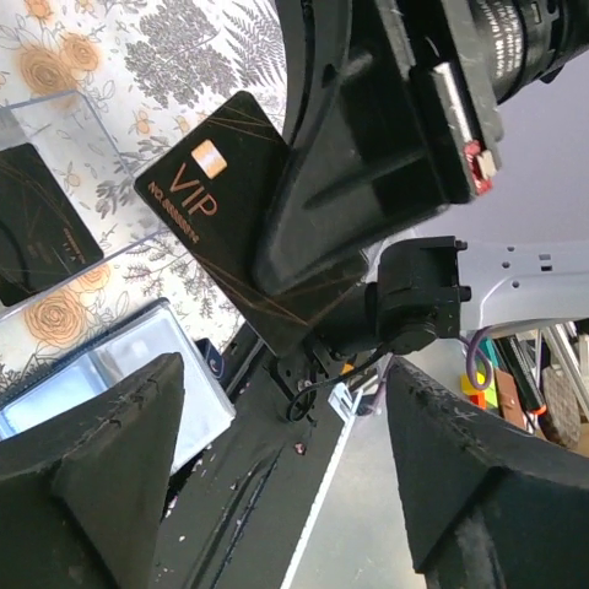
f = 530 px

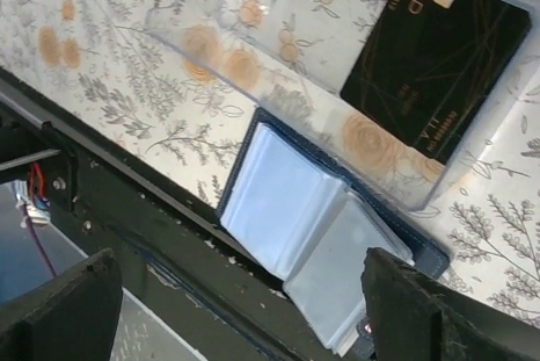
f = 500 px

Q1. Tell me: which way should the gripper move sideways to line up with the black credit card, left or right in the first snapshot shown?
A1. left

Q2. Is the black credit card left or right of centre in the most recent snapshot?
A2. right

